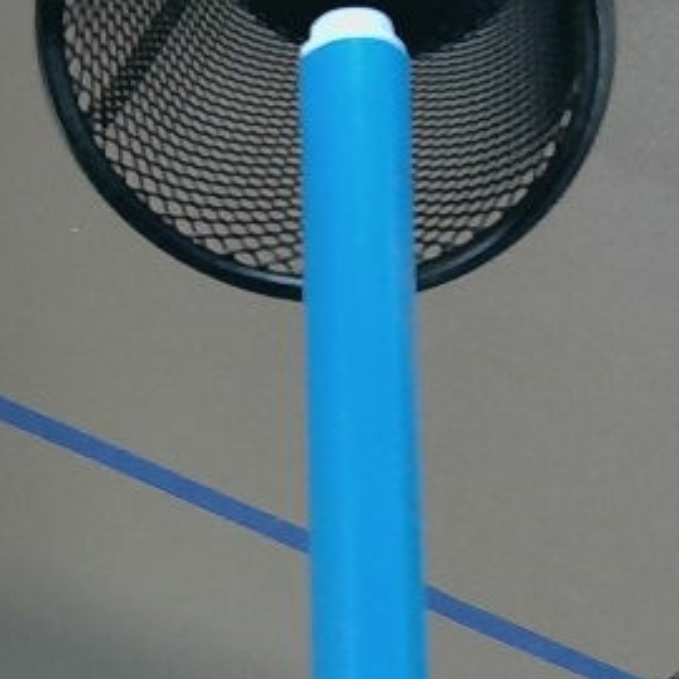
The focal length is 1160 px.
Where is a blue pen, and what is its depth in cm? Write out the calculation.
Position in the image: (365, 446)
Edges: (307, 453), (418, 450)
Span in pixels = sqrt((418 - 307)**2 + (453 - 450)**2) = 111 px
Physical span ~ 1.3 cm
Distance from the camera = focal length * physical span / span in pixels = 1160 * 1.3 / 111 = 13.6 cm
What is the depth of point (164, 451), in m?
0.360
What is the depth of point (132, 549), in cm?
38.6
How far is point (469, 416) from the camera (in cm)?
33.0
